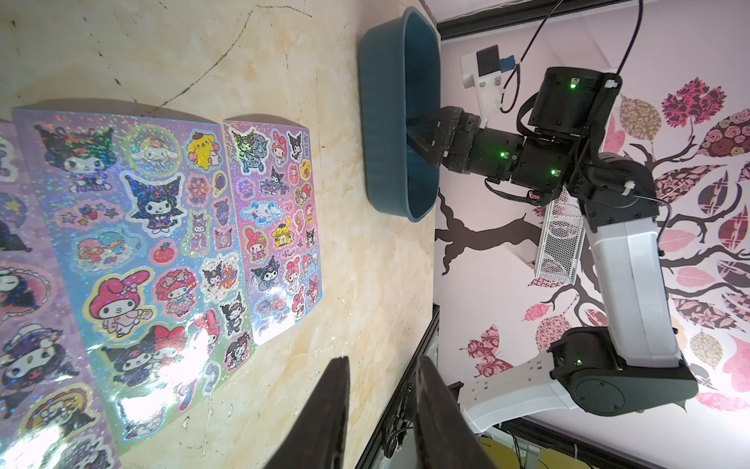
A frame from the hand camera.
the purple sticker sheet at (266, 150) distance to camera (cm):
20.4
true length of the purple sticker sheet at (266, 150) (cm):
16.7
